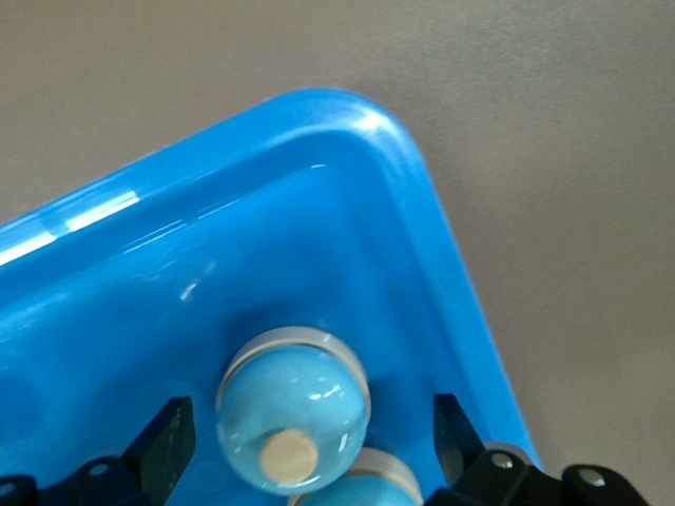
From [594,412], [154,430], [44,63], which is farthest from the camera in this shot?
[594,412]

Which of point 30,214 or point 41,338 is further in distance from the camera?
point 41,338

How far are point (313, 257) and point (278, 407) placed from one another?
6.0 centimetres

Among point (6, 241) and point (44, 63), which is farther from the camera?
point (44, 63)

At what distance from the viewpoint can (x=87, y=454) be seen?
18.4 cm

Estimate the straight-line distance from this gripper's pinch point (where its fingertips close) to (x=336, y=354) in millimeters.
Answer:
22

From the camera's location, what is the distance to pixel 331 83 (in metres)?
0.160

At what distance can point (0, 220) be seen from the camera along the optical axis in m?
0.165

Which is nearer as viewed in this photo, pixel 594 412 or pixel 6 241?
pixel 6 241

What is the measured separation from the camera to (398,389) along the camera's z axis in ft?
0.604

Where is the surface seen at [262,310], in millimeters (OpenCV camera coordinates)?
(-33, 24, 174)

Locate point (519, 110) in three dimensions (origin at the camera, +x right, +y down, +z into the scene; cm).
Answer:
(7.3, -5.9, 16.4)

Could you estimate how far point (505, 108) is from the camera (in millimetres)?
164

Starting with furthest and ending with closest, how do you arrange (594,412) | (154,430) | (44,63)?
1. (594,412)
2. (44,63)
3. (154,430)

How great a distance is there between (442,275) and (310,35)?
10.4cm

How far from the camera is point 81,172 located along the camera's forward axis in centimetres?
16.2

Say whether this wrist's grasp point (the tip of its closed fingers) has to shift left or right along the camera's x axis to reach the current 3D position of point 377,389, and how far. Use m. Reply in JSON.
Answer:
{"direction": "right", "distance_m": 0.028}

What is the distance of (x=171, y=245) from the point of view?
0.167 m

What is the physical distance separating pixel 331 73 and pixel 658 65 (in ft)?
0.432

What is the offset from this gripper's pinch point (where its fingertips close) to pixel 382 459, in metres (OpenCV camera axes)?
(0.030, 0.032, 0.019)

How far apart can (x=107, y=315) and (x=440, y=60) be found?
0.172 meters

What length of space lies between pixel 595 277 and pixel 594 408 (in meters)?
0.065

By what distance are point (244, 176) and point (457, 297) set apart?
87 millimetres

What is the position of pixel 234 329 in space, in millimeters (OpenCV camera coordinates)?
(-45, 32, 176)

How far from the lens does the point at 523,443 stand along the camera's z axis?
0.157 m

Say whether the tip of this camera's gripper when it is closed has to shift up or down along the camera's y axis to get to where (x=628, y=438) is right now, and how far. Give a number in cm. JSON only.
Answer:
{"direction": "down", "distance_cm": 2.9}

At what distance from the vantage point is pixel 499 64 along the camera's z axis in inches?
6.33
